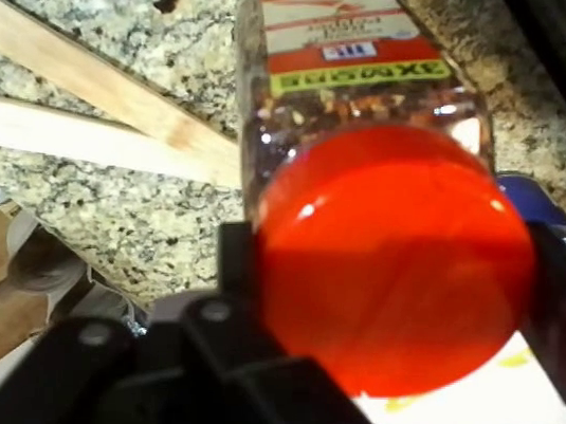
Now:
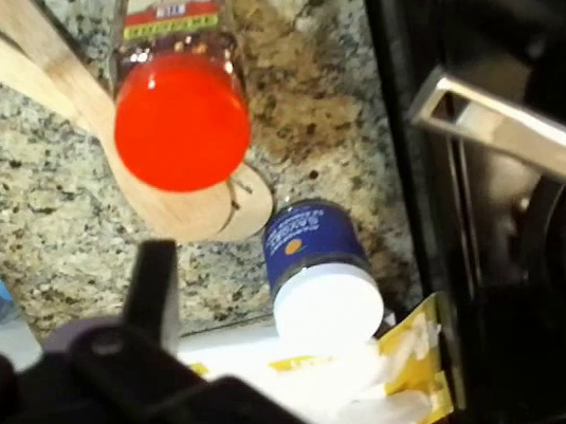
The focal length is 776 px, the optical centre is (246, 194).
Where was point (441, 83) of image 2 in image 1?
out of view
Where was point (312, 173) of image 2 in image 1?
hidden
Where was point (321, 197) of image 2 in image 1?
[494, 171]
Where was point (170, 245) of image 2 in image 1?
moved
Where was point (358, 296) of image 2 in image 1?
out of view
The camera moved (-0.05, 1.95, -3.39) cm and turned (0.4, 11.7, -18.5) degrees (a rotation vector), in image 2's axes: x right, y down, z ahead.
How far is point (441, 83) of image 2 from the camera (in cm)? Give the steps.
Same point in image 1: out of view, so can't triangulate
Depth ≈ 28.4 cm
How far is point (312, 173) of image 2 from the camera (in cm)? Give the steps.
Same point in image 1: hidden, so can't triangulate
Depth ≈ 50.5 cm
